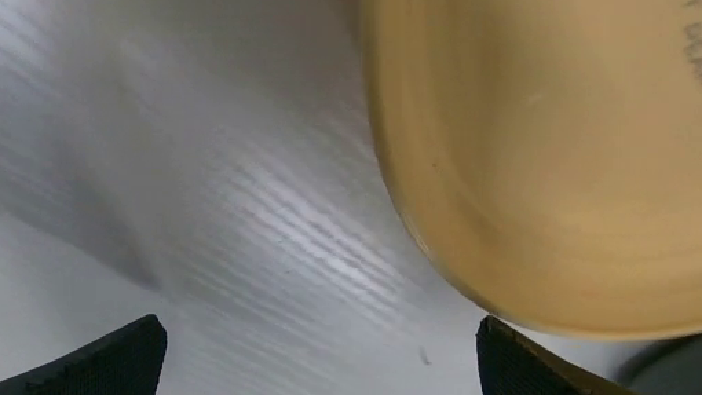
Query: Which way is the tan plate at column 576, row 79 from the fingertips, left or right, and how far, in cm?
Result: Right: 6.1 centimeters.
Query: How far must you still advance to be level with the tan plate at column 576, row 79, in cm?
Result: Approximately 3.1 centimeters.
